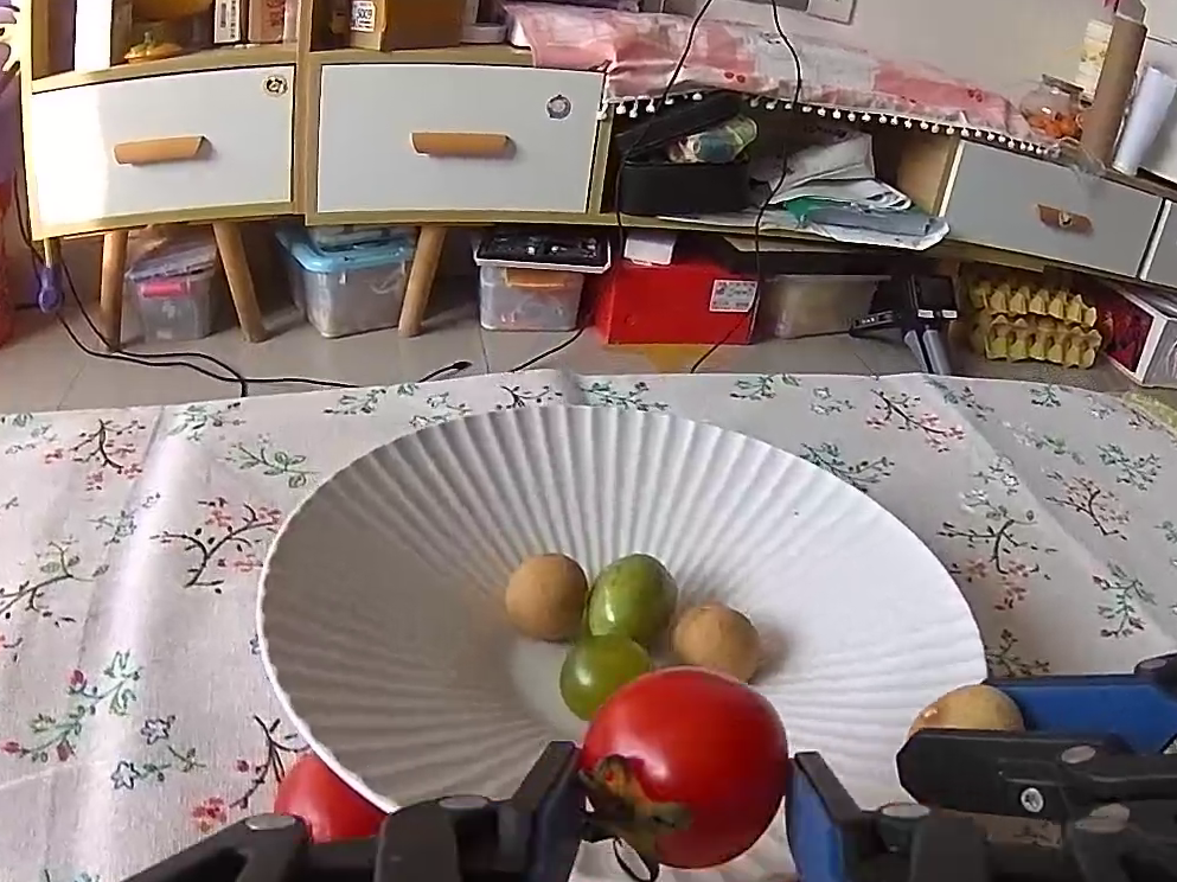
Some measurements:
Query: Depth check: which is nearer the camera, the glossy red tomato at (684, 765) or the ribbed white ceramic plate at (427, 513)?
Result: the glossy red tomato
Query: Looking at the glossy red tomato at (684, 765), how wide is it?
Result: approximately 3.5 centimetres
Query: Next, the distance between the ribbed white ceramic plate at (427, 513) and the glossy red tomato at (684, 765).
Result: approximately 17.4 centimetres
